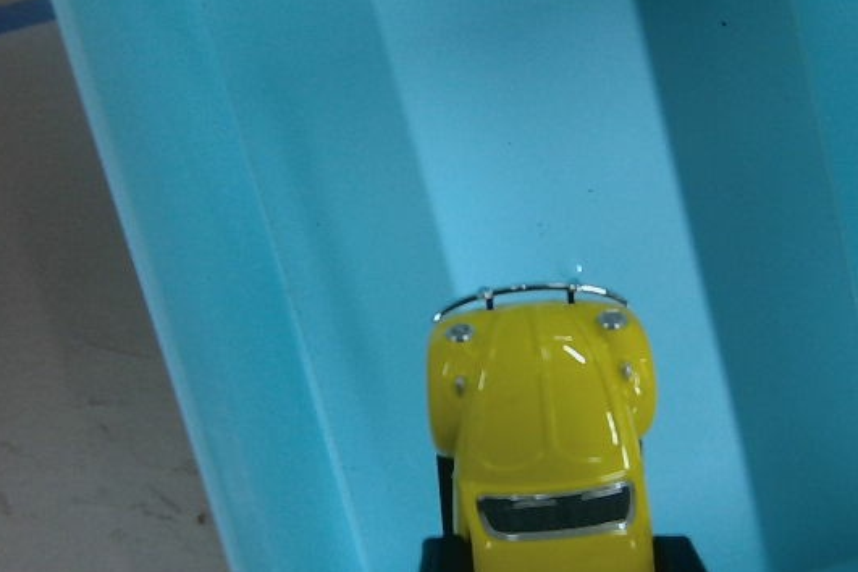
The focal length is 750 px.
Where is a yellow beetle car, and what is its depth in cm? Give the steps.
Position in the image: (542, 383)
Edge pixels: (450, 497), (646, 488)
Span in pixels = sqrt((646 - 450)^2 + (497 - 488)^2) = 196 px
Physical span: about 3.9 cm
Depth = focal length * physical span / span in pixels = 750 * 3.9 / 196 = 14.9 cm
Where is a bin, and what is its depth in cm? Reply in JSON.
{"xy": [736, 125], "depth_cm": 29.3}
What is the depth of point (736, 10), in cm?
28.9
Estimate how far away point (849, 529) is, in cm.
31.0
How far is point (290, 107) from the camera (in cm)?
28.2
